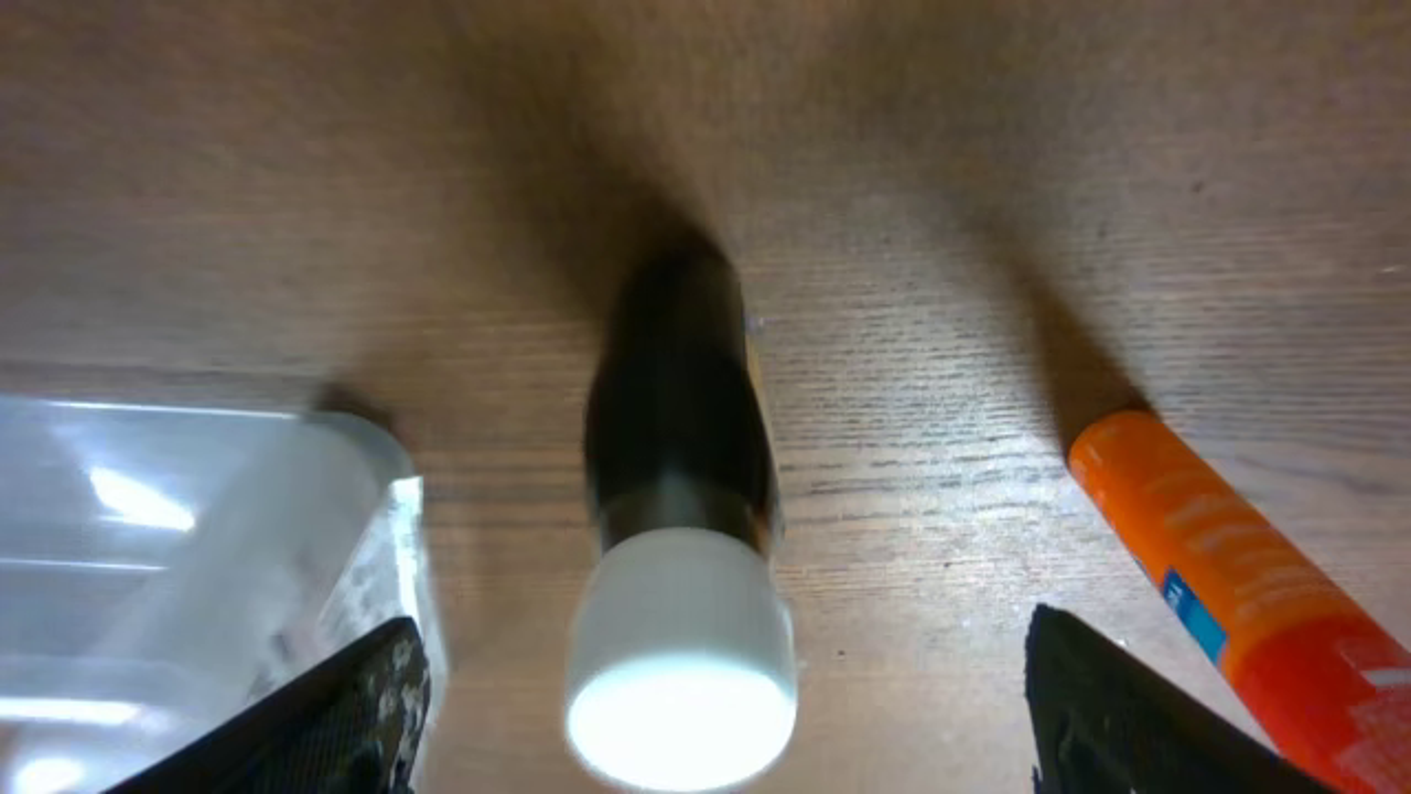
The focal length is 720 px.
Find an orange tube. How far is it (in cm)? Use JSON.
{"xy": [1315, 669], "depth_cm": 12.6}
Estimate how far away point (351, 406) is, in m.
0.194
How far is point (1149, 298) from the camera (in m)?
0.179
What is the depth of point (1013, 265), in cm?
17.5
